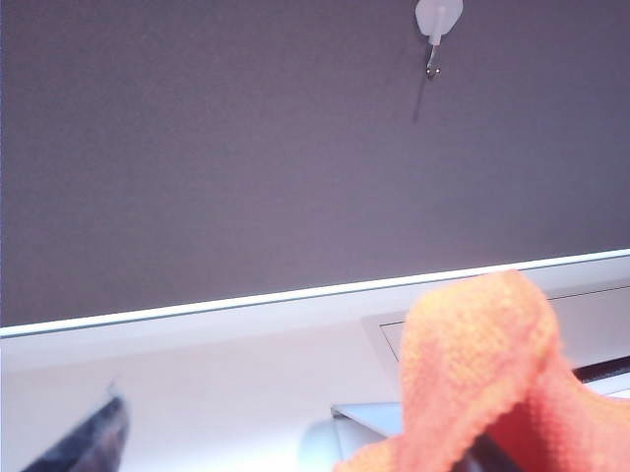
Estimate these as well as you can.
Which of the two, pixel (308, 320) or pixel (137, 430), is further from the camera?
[A] pixel (137, 430)
[B] pixel (308, 320)

[B] pixel (308, 320)

Compare the depth of pixel (332, 393) and pixel (187, 134); which is closer to the camera?
[A] pixel (187, 134)
[B] pixel (332, 393)

[A] pixel (187, 134)

Measure how much further back pixel (434, 229) is relative to pixel (394, 27).
[A] 76 mm
[B] 45 mm
[C] 127 mm

[C] 127 mm

